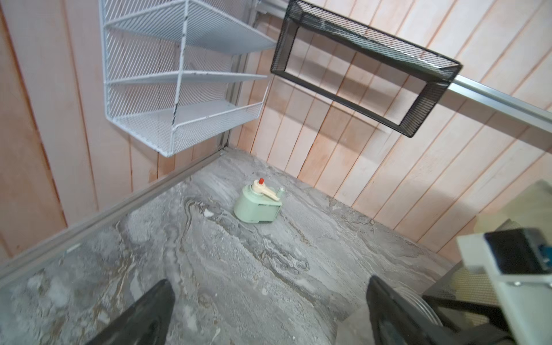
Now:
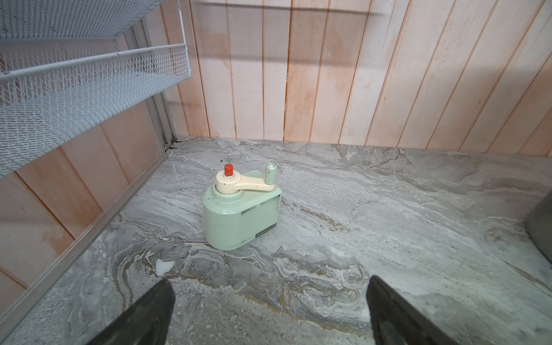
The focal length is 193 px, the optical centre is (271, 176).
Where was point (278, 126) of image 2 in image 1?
[297, 167]
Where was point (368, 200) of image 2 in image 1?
[330, 237]
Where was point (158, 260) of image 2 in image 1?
[206, 209]
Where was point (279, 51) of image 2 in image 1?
[315, 123]
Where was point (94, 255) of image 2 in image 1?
[176, 191]
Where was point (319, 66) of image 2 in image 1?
[336, 143]
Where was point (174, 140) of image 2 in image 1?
[227, 145]
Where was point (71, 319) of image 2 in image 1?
[164, 214]
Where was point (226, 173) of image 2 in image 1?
[259, 182]
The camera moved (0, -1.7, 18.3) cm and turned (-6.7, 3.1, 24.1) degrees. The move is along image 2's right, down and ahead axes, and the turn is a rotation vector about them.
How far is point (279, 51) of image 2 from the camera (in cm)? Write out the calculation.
In image 1: (315, 123)
Lens distortion: small, but non-square pixels can throw off triangulation
Estimated depth ≈ 37.2 cm
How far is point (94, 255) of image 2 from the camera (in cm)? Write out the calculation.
In image 1: (176, 191)
Lens distortion: small
Without the rotation = (176, 191) rotated by (6.7, -3.1, -24.1) degrees = (174, 209)
Disparity in x = 174 - 94 = 80 px
Pixels from centre = 174 - 271 = -97 px
Depth = (focal length · move right - pixels from centre · move ahead) / disparity = (193 · 0 - (-97) · 18.3) / 80 = (0 - (-1775.1)) / 80 = 1775.1 / 80 = 22.2 cm
